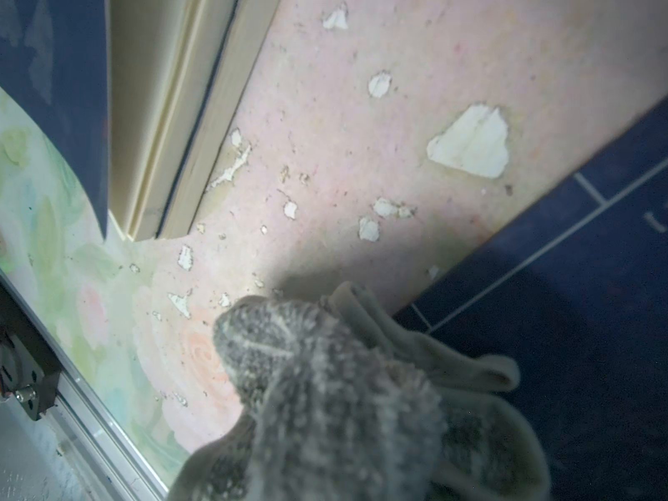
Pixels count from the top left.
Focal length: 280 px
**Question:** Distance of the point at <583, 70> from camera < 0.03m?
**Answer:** no

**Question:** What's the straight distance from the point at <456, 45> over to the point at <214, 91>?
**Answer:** roughly 0.074m

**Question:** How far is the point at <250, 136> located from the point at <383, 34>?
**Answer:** roughly 0.054m

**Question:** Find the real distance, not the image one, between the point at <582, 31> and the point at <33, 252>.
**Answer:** roughly 0.294m

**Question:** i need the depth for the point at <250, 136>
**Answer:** roughly 0.105m

